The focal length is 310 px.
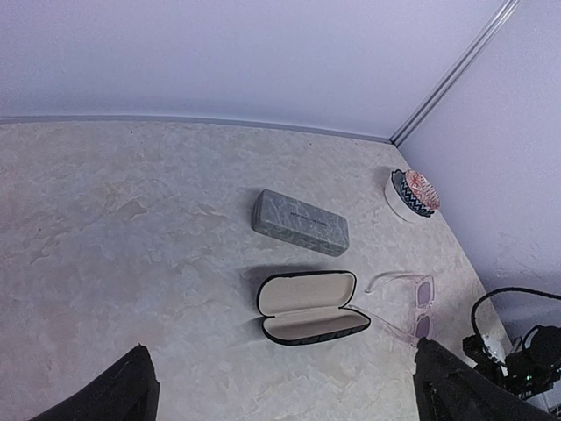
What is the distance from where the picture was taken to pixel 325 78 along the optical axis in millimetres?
645

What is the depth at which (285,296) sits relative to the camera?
15.74 inches

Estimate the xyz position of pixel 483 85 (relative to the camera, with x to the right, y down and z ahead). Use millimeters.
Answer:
(580, -360, 708)

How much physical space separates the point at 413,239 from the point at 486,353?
339mm

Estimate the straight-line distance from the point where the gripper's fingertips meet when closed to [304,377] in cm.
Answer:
31.6

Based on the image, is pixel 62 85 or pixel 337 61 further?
pixel 337 61

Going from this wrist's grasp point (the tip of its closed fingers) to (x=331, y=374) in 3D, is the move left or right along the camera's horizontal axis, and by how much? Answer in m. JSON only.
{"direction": "right", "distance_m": 0.068}

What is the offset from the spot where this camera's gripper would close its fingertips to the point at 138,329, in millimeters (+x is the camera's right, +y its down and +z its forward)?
(-165, 84, 216)

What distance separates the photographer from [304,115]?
726 millimetres

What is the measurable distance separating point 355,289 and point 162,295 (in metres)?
0.305

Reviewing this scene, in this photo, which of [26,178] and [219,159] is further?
[219,159]

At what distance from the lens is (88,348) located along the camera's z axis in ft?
0.882

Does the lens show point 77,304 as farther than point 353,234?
No

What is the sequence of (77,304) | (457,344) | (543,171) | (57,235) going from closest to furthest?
(77,304) < (57,235) < (457,344) < (543,171)

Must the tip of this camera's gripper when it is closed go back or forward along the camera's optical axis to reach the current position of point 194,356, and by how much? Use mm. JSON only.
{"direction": "forward", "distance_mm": 228}

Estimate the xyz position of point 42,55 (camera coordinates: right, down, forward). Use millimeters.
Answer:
(-373, -243, 338)

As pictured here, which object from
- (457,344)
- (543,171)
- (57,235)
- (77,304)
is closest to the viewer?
(77,304)

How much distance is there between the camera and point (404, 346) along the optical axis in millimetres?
464

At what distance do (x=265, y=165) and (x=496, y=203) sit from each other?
2.113 ft

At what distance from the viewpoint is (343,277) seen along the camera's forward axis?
44.9 centimetres

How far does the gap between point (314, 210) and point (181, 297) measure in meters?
0.256

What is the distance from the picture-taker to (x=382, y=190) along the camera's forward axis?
719 millimetres

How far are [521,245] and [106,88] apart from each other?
3.329 feet

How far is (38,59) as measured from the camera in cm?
33.9

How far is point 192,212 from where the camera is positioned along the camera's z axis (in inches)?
17.38

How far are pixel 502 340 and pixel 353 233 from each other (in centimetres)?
51.8

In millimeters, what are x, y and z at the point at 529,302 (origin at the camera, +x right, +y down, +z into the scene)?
(669, 246, 624)
